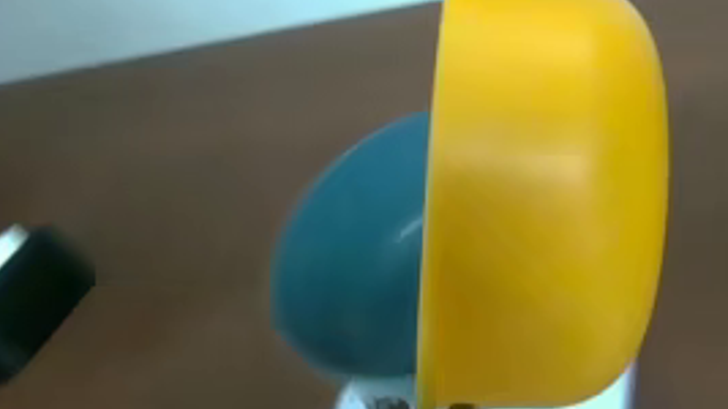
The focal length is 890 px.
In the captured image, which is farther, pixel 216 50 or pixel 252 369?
pixel 216 50

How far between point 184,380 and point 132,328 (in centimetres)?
7.8

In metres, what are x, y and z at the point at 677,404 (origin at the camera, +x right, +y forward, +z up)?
(0.150, 0.421, -0.095)

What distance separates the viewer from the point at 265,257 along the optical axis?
0.628m

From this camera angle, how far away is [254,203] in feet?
2.215

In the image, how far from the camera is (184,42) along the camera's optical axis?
0.895 metres

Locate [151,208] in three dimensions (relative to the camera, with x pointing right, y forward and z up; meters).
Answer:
(-0.169, 0.730, -0.002)

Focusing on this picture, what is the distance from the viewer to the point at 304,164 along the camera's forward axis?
0.679 meters

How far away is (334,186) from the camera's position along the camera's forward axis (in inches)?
19.19

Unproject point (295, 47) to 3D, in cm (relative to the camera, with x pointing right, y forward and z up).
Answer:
(-6.1, 80.2, 14.3)

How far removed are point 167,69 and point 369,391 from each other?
22.28 inches

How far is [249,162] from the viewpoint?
71.5 cm

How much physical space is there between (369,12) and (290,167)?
0.187 metres

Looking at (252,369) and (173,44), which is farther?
(173,44)

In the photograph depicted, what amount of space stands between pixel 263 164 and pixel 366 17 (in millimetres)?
177

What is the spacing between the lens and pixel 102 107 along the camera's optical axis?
885 millimetres

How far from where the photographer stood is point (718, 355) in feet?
1.400

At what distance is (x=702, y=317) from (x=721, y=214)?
0.068 meters

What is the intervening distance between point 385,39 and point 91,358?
0.337m

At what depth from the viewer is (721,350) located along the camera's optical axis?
1.407 ft
